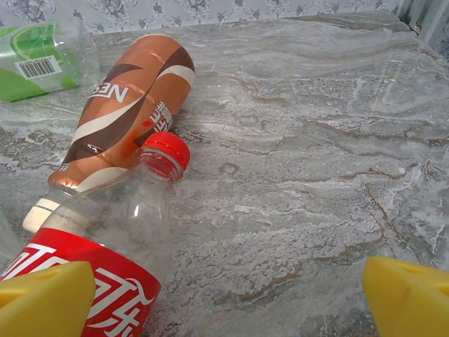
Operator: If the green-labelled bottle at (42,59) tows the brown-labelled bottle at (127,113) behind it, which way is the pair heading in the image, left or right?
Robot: left
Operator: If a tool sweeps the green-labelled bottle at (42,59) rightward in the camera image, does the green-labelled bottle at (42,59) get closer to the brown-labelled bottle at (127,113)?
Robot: yes
